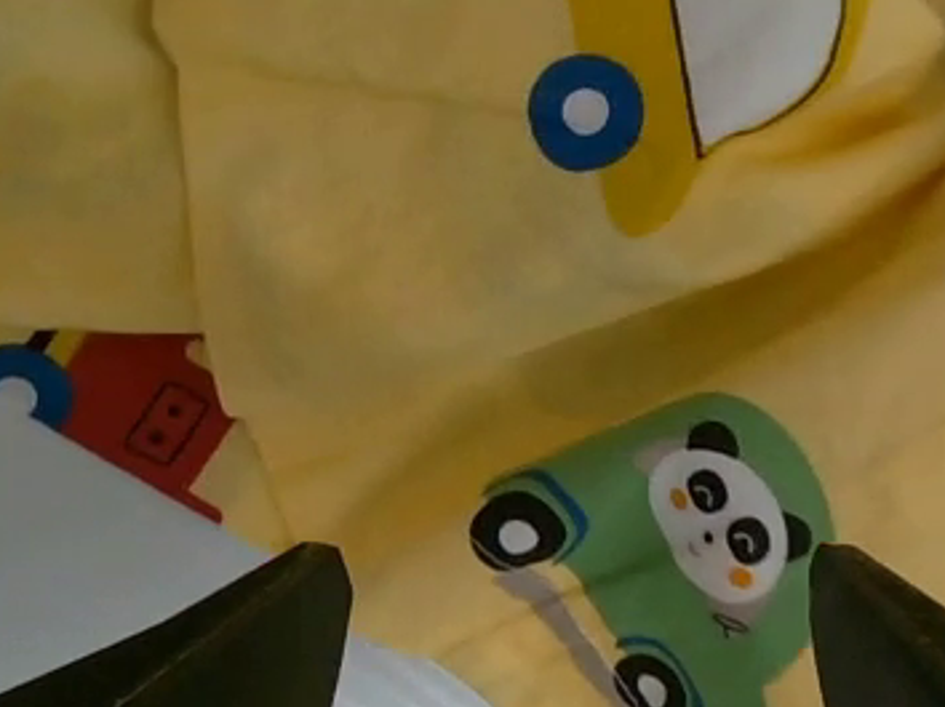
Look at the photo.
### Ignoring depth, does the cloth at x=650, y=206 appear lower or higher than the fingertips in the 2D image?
higher

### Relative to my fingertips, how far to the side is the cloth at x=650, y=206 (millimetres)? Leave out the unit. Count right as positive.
12

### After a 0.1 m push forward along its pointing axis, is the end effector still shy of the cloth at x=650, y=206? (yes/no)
no

